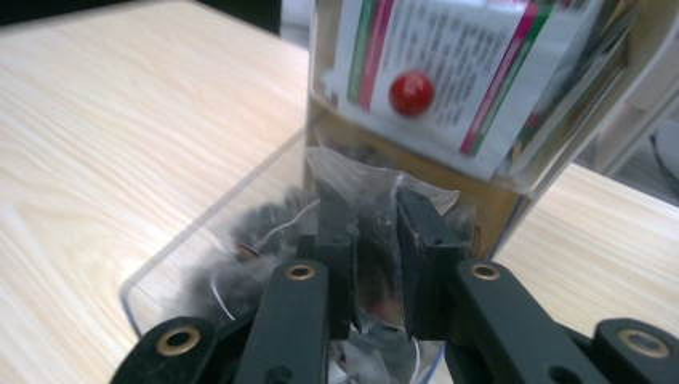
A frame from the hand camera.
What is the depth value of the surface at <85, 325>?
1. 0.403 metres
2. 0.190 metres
2. 0.190 metres

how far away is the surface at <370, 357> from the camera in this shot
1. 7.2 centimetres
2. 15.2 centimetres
2. 15.2 centimetres

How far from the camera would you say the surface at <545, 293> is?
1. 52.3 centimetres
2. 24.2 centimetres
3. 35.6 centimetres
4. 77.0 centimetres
2. 24.2 centimetres

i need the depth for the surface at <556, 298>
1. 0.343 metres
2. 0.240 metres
2. 0.240 metres

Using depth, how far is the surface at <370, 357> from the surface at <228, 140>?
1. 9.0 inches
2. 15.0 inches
1. 9.0 inches

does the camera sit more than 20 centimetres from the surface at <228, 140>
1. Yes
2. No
1. Yes

